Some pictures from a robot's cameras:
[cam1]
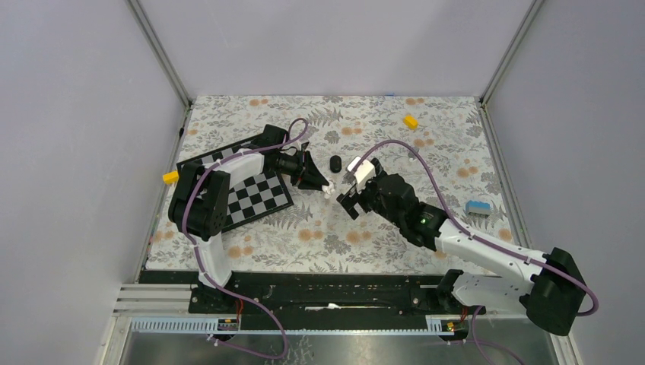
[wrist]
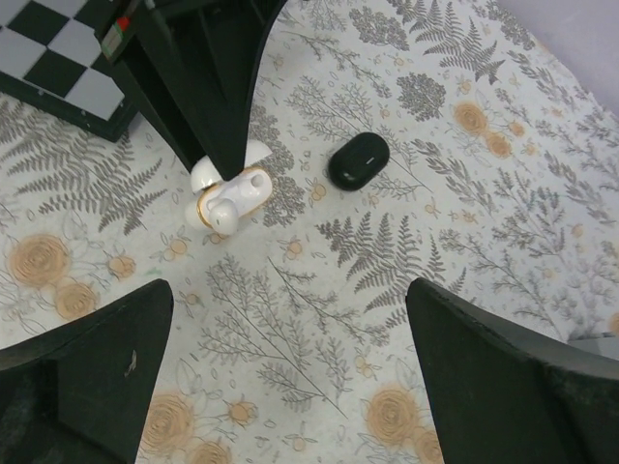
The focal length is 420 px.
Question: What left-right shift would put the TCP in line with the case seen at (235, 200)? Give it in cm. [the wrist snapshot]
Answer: left by 3.0 centimetres

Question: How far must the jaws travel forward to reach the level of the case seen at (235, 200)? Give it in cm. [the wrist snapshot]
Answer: around 8.4 centimetres

